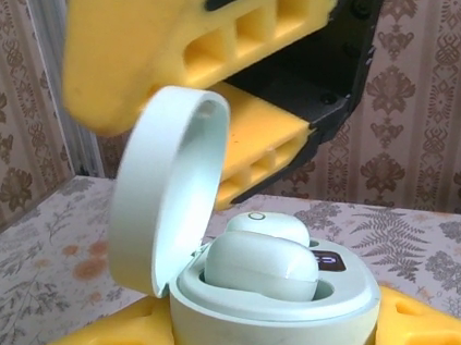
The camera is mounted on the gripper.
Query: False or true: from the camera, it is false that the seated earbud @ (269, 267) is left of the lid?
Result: true
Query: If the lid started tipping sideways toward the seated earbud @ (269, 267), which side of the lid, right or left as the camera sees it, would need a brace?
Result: right
